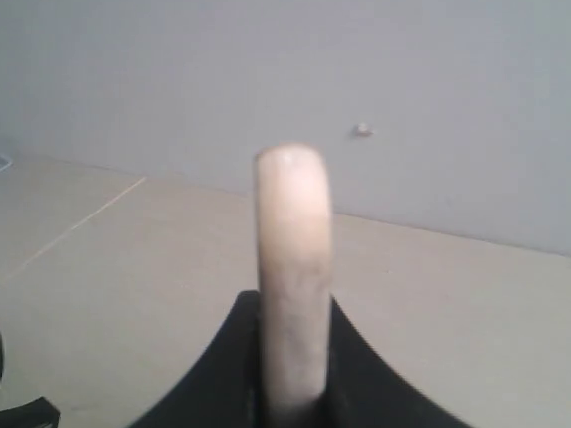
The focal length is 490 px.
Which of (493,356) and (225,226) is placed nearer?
(493,356)

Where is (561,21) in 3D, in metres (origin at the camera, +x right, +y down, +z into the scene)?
(0.193, -0.135, 0.344)

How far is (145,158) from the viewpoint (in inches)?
35.55

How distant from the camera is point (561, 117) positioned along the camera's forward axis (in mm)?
390

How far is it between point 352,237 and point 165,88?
36.1cm

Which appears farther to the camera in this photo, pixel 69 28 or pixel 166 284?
pixel 69 28

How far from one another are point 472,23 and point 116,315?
20.01 inches

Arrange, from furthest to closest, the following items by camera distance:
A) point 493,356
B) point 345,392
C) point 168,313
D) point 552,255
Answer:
point 168,313, point 552,255, point 493,356, point 345,392

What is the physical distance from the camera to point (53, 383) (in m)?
0.555

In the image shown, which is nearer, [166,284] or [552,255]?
[552,255]

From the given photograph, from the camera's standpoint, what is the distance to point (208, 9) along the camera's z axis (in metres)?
0.564

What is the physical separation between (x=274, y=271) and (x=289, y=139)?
0.548m

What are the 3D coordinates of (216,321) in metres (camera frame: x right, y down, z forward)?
(-0.077, 0.120, 0.554)

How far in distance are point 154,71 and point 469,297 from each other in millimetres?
523

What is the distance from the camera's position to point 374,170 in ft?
1.820

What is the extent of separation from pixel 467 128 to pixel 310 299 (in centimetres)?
41.5

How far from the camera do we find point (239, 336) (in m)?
0.094

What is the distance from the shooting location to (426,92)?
0.450m

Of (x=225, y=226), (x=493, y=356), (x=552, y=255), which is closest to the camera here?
(x=493, y=356)

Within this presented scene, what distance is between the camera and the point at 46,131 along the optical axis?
1126 millimetres

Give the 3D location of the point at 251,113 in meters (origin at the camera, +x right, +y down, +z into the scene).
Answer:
(-0.045, -0.130, 0.629)

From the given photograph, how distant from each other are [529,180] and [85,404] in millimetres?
483

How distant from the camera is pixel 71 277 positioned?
2.391ft
